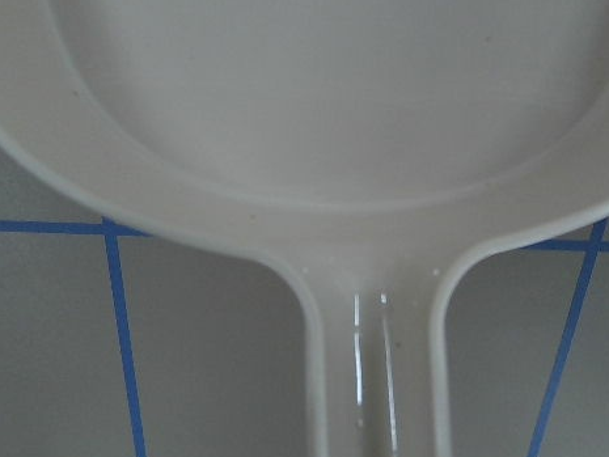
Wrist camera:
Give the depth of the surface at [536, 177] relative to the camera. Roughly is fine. Estimated at 7 in.
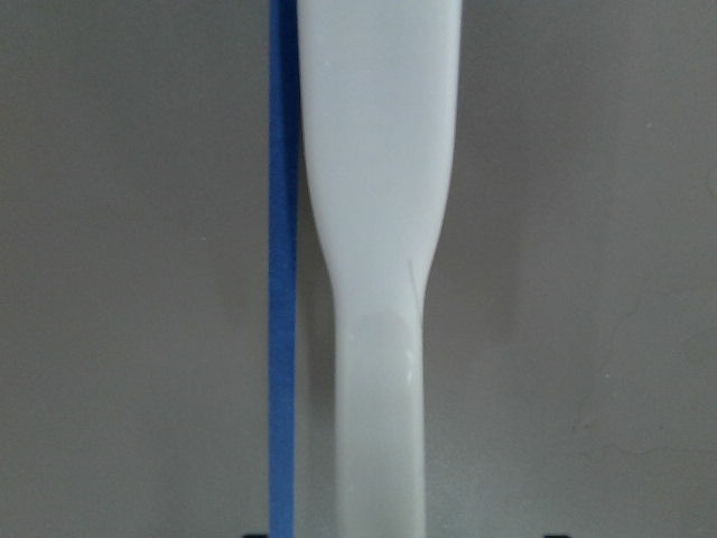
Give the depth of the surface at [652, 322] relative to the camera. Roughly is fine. Estimated at 8 in.
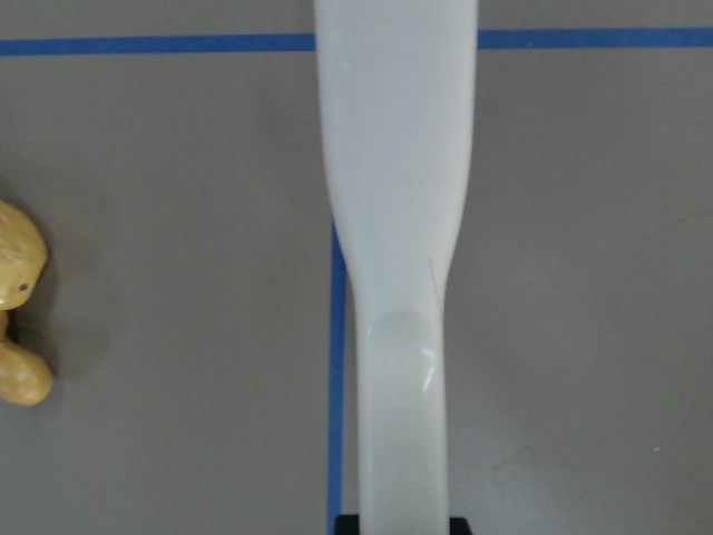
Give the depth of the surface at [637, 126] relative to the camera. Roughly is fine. Estimated at 11 in.
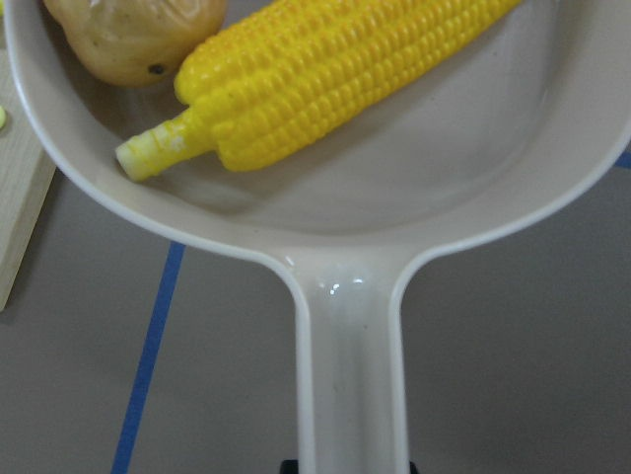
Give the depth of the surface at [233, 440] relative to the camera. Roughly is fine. Estimated at 11 in.
